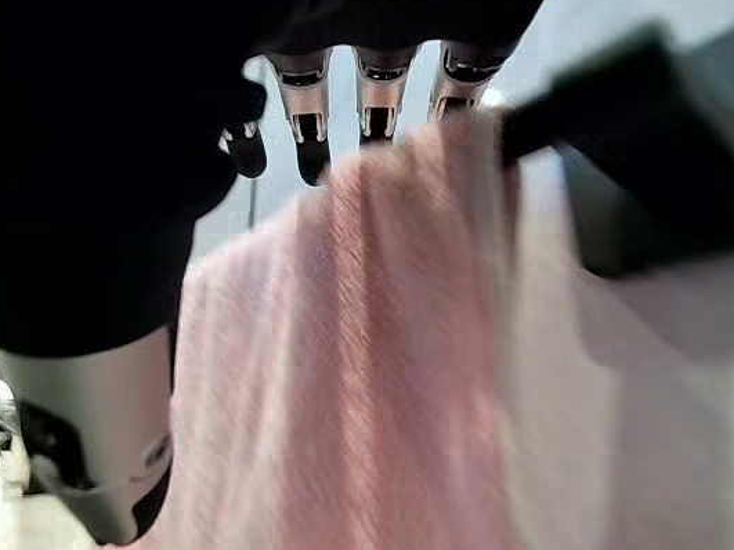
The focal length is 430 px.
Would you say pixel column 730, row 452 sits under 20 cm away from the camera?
Yep
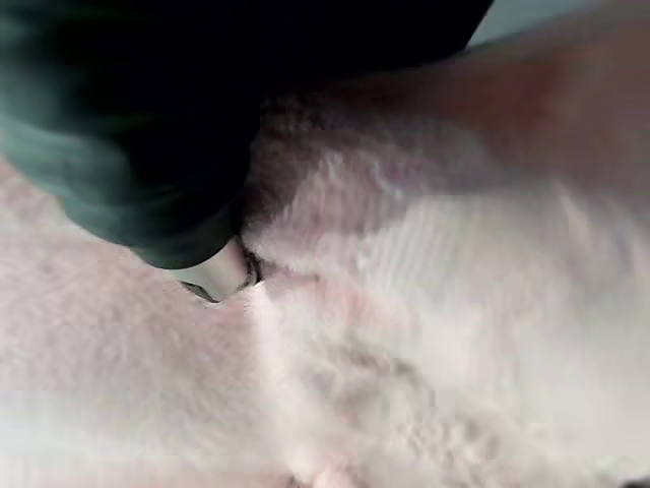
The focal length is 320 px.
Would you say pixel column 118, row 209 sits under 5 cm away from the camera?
Nope
